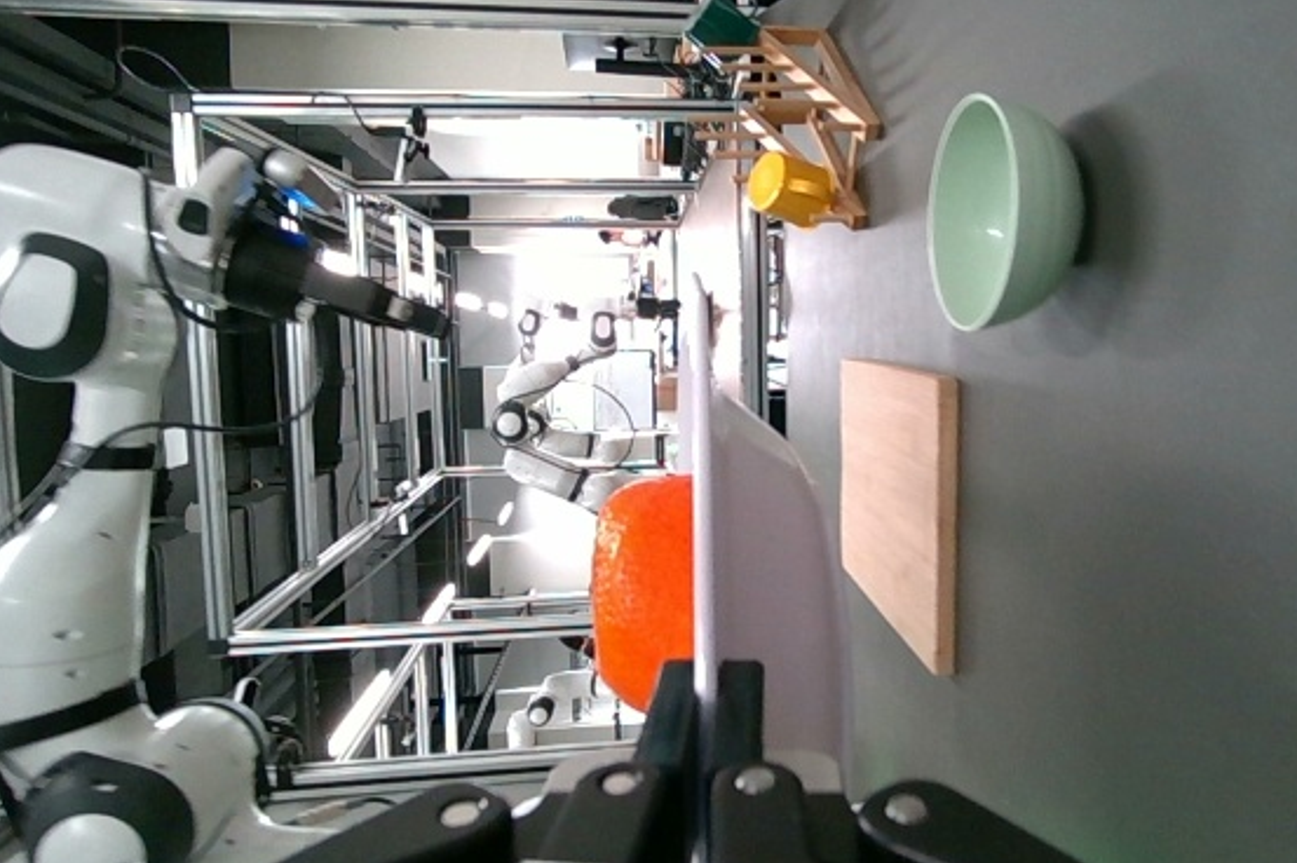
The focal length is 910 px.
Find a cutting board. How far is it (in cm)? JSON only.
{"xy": [899, 413], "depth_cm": 81.4}
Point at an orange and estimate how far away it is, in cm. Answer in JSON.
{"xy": [643, 533], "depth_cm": 22.7}
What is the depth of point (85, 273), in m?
0.679
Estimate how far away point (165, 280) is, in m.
0.704
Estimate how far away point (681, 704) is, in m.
0.144
